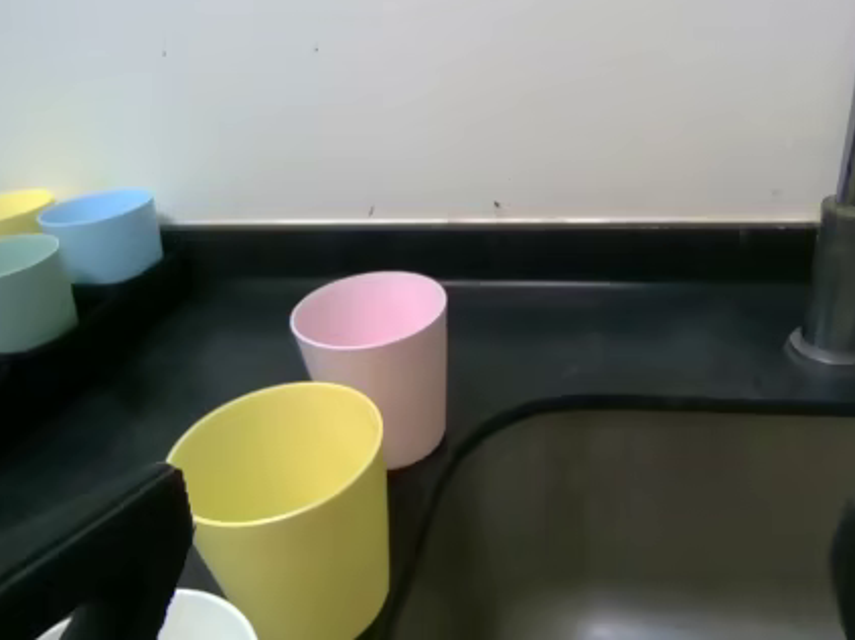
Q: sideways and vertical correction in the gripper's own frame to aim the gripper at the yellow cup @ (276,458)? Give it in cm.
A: left 9.5, then down 11.1
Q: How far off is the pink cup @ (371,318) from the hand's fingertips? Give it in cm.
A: 27.4
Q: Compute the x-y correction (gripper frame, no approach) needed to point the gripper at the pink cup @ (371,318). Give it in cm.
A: left 7.9, then down 11.2
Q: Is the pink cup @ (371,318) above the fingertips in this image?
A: yes
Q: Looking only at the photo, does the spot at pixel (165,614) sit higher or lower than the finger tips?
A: lower
